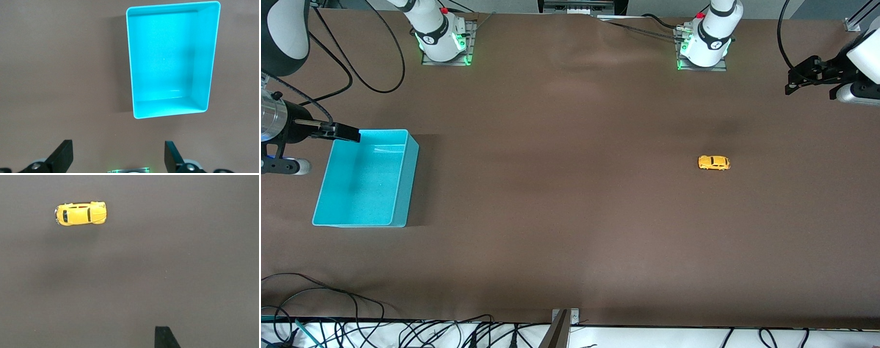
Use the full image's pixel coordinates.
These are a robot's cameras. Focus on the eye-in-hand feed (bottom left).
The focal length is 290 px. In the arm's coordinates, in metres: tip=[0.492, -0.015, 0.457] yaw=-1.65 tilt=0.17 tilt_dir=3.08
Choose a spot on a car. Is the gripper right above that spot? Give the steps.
Car: at (81, 212)
Spot straight below the gripper: (83, 197)
Gap right in the picture ≈ -0.006 m
Gap up in the picture ≈ -0.028 m
Picture right, in the arm's axes = (cos(yaw), sin(yaw)) = (cos(-1.65), sin(-1.65)) = (-0.079, -0.997)
Picture up, in the arm's axes = (-sin(yaw), cos(yaw)) = (0.997, -0.079)
Move = gap right × picture right + gap up × picture up = -0.006 × (-0.079, -0.997) + (-0.028) × (0.997, -0.079) = (-0.027, 0.008) m
New position = tip + move = (0.492, -0.015) + (-0.027, 0.008) = (0.465, -0.007) m
Distance to move = √((-0.027)² + 0.008²) = 0.028 m
Lined up (within 0.02 m)? 0.028 ≥ 0.02, so no
